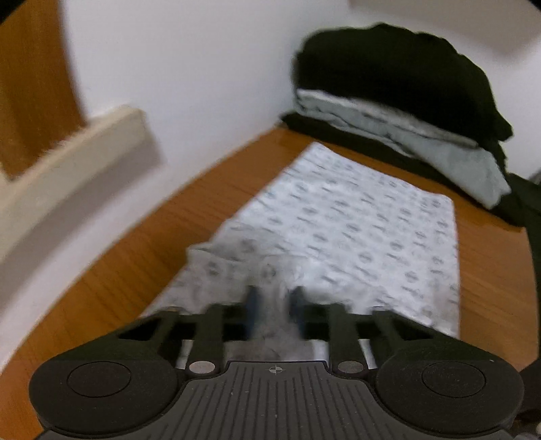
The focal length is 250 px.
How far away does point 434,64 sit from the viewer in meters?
0.231

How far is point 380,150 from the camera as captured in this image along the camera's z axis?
30.5 centimetres

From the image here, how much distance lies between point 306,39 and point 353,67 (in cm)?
8.9

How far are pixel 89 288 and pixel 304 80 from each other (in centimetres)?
37.9

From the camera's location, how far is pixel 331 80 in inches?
12.13

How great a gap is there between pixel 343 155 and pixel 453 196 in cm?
15.9

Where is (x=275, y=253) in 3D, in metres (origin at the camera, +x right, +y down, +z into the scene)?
(-0.001, 0.020, 0.209)

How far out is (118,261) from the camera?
0.207 metres

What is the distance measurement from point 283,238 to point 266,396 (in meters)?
0.176

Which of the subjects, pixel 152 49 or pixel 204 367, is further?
pixel 152 49

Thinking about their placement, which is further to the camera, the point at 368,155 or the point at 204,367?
the point at 368,155

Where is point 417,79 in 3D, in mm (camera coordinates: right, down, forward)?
(173, -183, 237)

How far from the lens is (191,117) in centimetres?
20.9

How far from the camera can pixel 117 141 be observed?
0.479 ft

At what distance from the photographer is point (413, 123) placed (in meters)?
0.284

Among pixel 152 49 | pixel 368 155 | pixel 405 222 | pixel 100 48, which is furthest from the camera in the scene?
pixel 368 155

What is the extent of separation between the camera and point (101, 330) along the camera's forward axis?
16.2 centimetres

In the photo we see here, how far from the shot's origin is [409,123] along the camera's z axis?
0.941 feet

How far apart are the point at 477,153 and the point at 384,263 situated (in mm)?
236

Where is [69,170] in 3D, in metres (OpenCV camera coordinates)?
(-0.132, -0.037, 0.119)

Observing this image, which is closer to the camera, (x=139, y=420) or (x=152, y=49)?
(x=139, y=420)

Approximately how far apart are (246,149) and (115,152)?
0.192 m

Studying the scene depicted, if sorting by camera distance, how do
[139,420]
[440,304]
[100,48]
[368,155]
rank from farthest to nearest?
[368,155]
[440,304]
[100,48]
[139,420]
